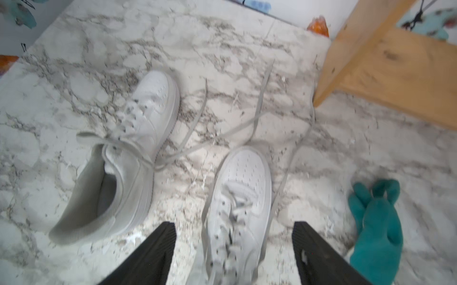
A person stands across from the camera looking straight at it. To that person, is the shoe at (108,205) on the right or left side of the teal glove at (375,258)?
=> Right.
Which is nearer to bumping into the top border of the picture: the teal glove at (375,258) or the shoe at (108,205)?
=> The shoe.
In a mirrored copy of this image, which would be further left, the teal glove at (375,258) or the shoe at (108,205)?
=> The teal glove.
